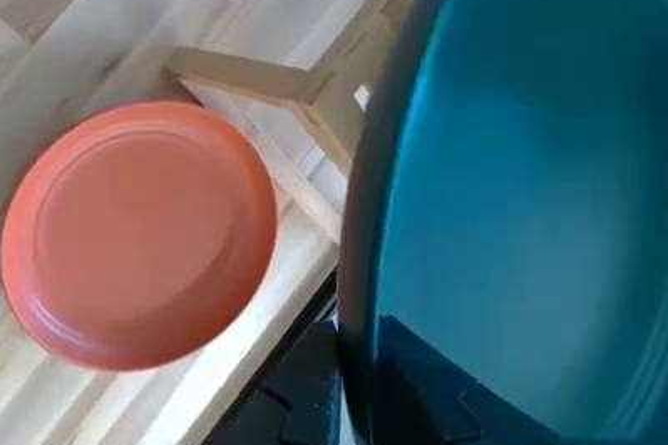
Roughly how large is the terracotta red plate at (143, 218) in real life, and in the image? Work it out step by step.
True size ~ 19.4 cm
Edges: (2, 235), (275, 235)
Size in the image = 275 - 2 = 273 px
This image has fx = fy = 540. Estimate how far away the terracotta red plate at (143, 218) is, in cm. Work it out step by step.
Distance from the camera = focal length * true size / size in the image = 540 * 19.4 / 273 = 38.4 cm
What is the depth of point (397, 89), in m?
0.086
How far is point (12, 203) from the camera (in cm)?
31.1
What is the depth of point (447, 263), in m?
0.127
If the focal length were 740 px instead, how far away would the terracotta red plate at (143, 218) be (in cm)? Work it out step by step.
Distance from the camera = focal length * true size / size in the image = 740 * 19.4 / 273 = 52.6 cm
